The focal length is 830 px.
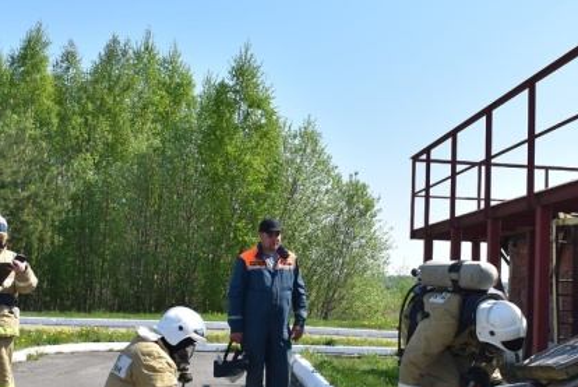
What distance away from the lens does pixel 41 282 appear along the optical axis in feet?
131

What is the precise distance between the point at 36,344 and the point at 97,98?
2902cm

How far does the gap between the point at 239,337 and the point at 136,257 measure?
31.6 meters

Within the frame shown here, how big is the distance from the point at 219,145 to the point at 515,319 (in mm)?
31987

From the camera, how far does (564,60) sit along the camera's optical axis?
878 cm

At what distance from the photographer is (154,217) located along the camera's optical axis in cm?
3935

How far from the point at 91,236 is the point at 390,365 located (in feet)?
93.3

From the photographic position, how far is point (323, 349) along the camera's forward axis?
16.5m

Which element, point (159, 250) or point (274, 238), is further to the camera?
point (159, 250)

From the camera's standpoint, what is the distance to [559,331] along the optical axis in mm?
9369

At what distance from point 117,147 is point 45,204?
21860 mm

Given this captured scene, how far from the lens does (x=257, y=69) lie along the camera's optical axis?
1467 inches

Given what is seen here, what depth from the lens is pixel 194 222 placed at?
38636 mm

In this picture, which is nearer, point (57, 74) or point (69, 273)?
point (69, 273)

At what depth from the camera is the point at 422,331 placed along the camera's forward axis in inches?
239

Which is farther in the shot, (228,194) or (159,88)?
(159,88)

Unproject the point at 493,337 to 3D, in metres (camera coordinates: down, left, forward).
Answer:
(1.02, -1.46, 5.78)

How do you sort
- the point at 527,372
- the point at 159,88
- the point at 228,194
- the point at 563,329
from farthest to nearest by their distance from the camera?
the point at 159,88 > the point at 228,194 > the point at 563,329 > the point at 527,372

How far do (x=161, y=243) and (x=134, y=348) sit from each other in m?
33.8

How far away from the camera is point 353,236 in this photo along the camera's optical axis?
39973 mm

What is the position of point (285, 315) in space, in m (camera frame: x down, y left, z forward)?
(1.16, 0.03, 7.86)

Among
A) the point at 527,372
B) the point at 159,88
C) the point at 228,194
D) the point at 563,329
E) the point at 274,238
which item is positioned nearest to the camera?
the point at 527,372

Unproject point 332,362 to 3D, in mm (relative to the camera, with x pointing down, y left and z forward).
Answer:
(2784, -724, 13460)
